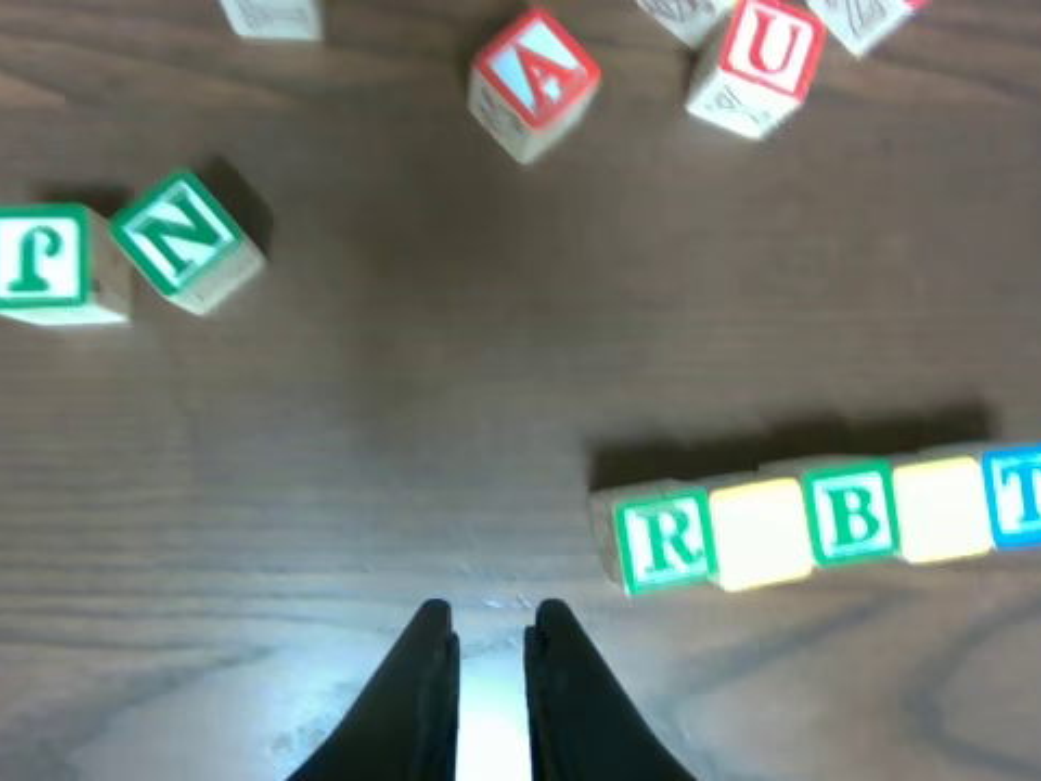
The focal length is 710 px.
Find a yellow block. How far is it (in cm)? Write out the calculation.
Pixel: (764, 552)
Opposite edges: (752, 485), (767, 583)
Apparent size = √((767 − 752)² + (583 − 485)²) = 99 px
Physical size ≈ 3.1 cm
Depth = focal length × physical size / apparent size = 710 × 3.1 / 99 = 22.2 cm
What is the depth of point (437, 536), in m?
0.24
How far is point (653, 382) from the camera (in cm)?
24.7
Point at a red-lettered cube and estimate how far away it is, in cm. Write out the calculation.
Pixel: (753, 74)
Opposite edges: (709, 49), (809, 86)
Apparent size = √((809 − 709)² + (86 − 49)²) = 107 px
Physical size ≈ 3.4 cm
Depth = focal length × physical size / apparent size = 710 × 3.4 / 107 = 22.6 cm
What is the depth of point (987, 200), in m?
0.26
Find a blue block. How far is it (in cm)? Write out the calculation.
Pixel: (1024, 469)
Opposite edges: (1022, 448), (1036, 542)
Apparent size = √((1036 − 1022)² + (542 − 448)²) = 95 px
Physical size ≈ 3.1 cm
Depth = focal length × physical size / apparent size = 710 × 3.1 / 95 = 23.2 cm
